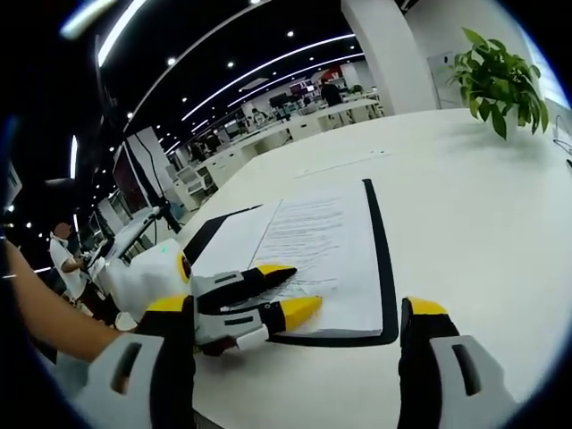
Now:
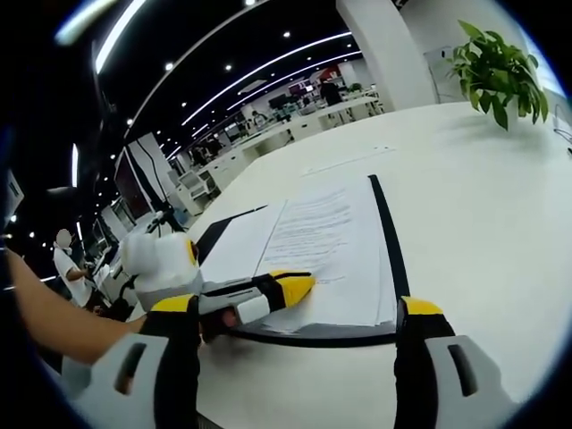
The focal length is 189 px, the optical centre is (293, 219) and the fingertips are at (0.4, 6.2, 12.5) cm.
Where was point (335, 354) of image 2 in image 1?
[331, 353]
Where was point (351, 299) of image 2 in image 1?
[341, 300]
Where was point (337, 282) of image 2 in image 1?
[328, 284]
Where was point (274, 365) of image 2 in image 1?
[271, 363]
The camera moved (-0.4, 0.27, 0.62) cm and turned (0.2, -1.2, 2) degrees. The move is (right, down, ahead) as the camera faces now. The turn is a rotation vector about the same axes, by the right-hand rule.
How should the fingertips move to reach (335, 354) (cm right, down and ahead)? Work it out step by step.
Match in image 1: (331, 353)
Lens distortion: too large to triangulate
Estimated depth ~ 13.8 cm
Right of the camera ~ 3.9 cm
Down from the camera ~ 12.4 cm
Offset = (right, down, depth) - fingertips = (3.9, 12.4, 13.8) - (0.4, 6.2, 12.5) = (3.5, 6.2, 1.3) cm
Between the fingers? no
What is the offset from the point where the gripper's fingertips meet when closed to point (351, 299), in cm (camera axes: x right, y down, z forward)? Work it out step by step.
Match in image 1: (341, 300)
Lens distortion: small
Without the rotation = (341, 300) rotated by (-0.2, 1.2, -2) degrees = (348, 299)
Shift in x = 348 - 351 = -3 px, too small to triangulate
Estimated depth ~ 16.9 cm
Right of the camera ~ 5.7 cm
Down from the camera ~ 7.9 cm
Offset = (right, down, depth) - fingertips = (5.7, 7.9, 16.9) - (0.4, 6.2, 12.5) = (5.3, 1.7, 4.4) cm
Between the fingers? no
